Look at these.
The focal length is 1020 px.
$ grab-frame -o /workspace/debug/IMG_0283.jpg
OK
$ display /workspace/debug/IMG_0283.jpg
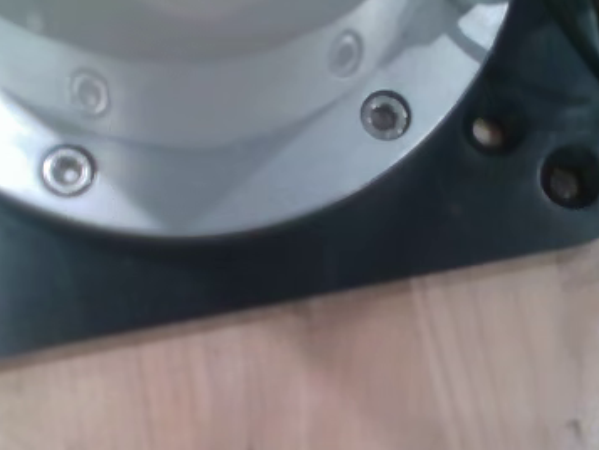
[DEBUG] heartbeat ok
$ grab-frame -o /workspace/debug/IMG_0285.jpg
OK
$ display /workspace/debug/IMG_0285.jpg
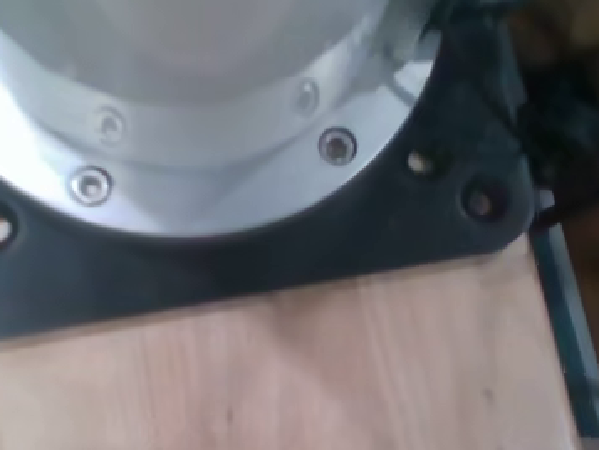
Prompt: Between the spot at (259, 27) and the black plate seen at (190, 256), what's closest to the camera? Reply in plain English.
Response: The closer one is the spot at (259, 27).

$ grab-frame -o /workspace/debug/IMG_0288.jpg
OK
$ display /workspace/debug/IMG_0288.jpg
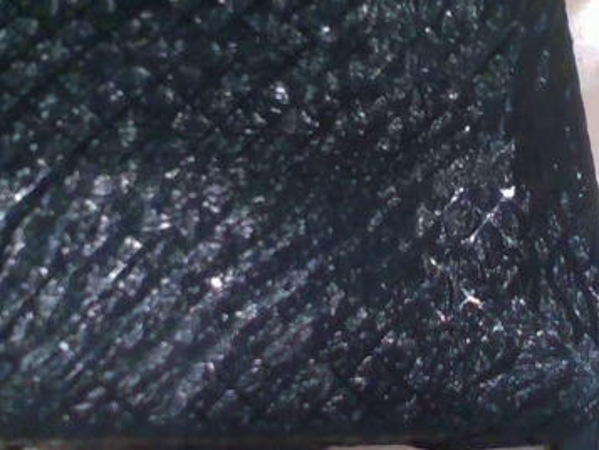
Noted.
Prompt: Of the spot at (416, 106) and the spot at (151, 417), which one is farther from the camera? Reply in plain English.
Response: The spot at (416, 106) is farther.

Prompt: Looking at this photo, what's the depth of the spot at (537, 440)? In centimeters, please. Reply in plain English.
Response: It's roughly 22.9 centimetres from the lens.

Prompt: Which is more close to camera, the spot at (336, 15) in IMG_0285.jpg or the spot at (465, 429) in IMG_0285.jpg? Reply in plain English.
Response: Pretty sure it's the spot at (336, 15) in IMG_0285.jpg.

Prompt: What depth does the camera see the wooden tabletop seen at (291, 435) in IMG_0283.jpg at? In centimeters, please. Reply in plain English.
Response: Depth: 17.9 centimetres.

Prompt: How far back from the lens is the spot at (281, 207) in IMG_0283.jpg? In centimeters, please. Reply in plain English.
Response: It's 17.0 centimetres away.

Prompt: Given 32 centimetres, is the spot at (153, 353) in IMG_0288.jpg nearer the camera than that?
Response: yep

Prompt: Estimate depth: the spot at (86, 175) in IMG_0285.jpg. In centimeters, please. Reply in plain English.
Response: About 21.7 centimetres.

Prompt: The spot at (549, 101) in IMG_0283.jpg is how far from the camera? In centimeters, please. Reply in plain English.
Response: The camera is 18.9 centimetres from the spot at (549, 101) in IMG_0283.jpg.

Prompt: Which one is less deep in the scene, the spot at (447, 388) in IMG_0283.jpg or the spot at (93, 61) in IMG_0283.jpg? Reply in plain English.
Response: The spot at (93, 61) in IMG_0283.jpg is in front.

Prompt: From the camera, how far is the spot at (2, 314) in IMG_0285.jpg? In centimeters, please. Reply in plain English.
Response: Looks like 22.1 centimetres.

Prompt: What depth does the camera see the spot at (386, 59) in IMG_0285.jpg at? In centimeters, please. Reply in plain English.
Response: The spot at (386, 59) in IMG_0285.jpg sits about 22.8 centimetres away.

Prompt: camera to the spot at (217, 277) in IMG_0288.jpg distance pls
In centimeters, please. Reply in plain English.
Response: Maybe 21.8 centimetres.

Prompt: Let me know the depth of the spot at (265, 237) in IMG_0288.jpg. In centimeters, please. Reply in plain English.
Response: Its depth is about 22.3 centimetres.

